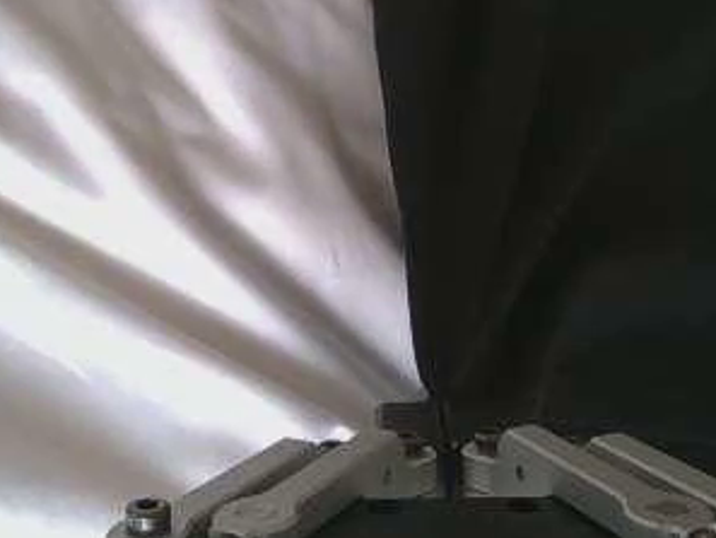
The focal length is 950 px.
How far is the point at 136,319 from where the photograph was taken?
9.81 inches

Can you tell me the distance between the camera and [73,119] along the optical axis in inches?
10.93

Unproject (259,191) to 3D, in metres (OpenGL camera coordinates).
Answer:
(-0.030, 0.024, -0.289)

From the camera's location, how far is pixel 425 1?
1.178 ft

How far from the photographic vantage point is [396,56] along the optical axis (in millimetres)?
335

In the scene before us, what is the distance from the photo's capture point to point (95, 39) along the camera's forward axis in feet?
0.987

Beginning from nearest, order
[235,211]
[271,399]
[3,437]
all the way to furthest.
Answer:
[3,437] < [271,399] < [235,211]

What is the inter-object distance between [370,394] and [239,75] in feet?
0.379

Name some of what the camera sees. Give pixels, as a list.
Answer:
- T-shirt (668,211)

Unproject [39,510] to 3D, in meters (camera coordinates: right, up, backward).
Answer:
(-0.070, -0.052, -0.214)

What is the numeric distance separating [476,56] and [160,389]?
18.7cm

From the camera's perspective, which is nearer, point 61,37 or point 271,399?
point 271,399

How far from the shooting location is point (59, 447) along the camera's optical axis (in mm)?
223

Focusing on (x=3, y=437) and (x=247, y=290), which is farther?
(x=247, y=290)

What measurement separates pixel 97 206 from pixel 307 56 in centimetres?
10.6

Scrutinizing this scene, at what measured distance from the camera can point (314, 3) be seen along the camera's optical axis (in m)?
0.355

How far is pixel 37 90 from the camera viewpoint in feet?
0.911

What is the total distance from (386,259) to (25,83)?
12.0 centimetres
